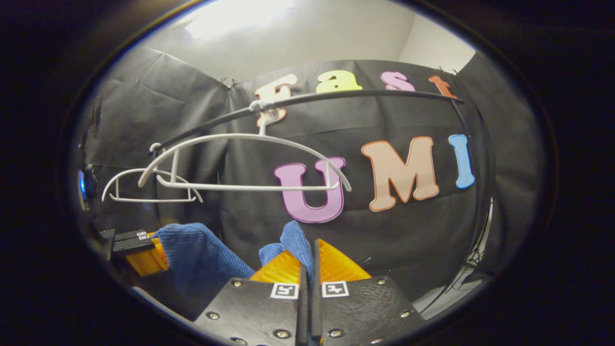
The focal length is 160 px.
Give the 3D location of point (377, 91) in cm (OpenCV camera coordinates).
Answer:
(13.8, -19.3, 23.8)

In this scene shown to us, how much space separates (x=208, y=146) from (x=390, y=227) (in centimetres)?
88.1

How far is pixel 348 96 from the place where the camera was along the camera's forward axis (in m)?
0.250

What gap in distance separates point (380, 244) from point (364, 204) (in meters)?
0.207

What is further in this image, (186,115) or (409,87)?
(409,87)

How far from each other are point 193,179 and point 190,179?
0.75 inches

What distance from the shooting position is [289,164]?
656 mm

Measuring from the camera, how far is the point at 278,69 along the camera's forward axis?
2.597 ft

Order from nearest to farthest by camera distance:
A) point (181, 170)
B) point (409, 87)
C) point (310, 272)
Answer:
point (310, 272)
point (181, 170)
point (409, 87)

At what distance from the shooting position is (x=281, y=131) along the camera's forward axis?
0.681 metres

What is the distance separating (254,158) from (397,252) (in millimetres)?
799

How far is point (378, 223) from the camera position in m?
0.540

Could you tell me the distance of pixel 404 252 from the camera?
0.487 m

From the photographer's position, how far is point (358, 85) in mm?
648

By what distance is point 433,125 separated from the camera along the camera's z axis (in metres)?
0.527

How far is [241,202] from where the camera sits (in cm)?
66.0

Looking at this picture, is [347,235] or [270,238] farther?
[270,238]

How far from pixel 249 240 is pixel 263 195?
0.255 meters

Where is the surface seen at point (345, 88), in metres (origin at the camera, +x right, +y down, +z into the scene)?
(0.191, -0.517, 0.657)

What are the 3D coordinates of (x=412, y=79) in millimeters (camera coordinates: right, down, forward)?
(642, -680, 590)

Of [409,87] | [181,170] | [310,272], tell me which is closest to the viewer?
[310,272]

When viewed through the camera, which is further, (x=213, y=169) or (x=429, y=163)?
(x=213, y=169)

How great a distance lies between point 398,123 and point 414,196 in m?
0.370
